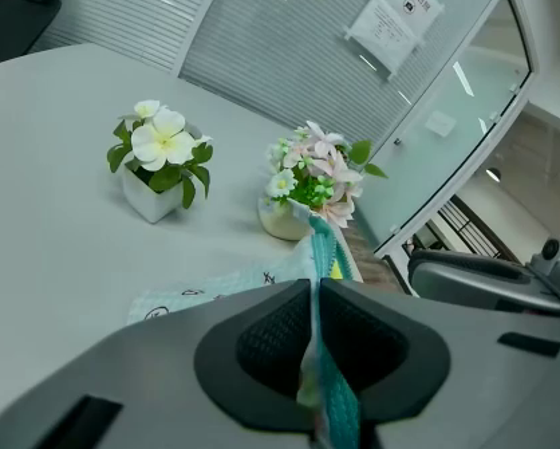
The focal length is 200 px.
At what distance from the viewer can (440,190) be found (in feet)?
4.66

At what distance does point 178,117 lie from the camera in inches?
7.23

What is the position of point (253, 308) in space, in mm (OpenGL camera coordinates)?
(-11, -35, -84)

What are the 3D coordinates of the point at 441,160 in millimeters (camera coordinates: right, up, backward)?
(1464, 537, -1414)

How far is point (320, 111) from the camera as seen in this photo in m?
0.84

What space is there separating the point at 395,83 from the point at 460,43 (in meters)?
0.51

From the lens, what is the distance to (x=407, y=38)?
557 millimetres

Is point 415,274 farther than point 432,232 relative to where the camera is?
No

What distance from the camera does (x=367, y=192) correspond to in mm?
2197

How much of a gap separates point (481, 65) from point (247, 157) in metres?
2.40

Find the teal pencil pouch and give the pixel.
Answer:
(324, 247)

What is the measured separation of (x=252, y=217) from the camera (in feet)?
1.22

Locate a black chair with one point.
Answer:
[12,4]

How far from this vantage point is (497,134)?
95.8 cm

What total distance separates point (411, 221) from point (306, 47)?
169.1 cm

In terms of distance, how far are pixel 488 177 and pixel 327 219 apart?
388.4 cm

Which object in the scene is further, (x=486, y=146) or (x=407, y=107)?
(x=486, y=146)

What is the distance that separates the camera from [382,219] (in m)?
1.97

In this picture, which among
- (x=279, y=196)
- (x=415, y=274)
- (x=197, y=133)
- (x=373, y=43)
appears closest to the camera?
(x=415, y=274)
